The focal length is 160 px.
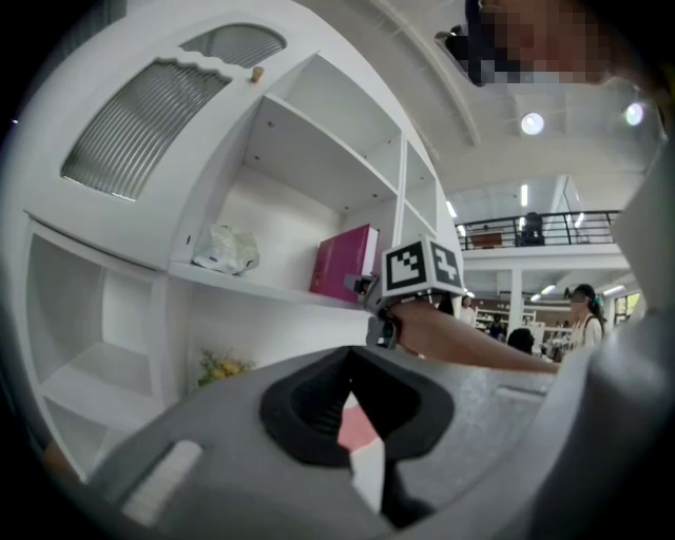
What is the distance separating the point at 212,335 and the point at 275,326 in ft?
0.587

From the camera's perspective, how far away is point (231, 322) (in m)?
0.364

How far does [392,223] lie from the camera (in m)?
0.404

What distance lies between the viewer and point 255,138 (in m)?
0.278

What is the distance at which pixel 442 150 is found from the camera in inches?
126.27

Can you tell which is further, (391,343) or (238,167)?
(238,167)

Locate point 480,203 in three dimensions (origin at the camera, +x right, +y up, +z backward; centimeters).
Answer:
(363.3, 172.4, -325.8)

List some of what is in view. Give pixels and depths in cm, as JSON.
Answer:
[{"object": "book", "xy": [346, 264], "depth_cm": 35.5}]

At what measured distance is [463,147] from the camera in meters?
2.841

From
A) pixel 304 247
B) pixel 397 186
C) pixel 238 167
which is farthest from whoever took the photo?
pixel 304 247

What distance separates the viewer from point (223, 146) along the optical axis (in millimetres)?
160

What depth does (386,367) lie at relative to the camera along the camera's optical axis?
0.247 ft

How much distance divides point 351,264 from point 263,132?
35.4 cm

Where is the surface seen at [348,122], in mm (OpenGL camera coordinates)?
(22, 544, -473)

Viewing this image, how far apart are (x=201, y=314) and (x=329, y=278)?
0.345 m

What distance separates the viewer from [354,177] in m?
0.379

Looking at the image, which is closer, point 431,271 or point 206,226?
point 431,271

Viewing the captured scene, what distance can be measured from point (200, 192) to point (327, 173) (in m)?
0.303
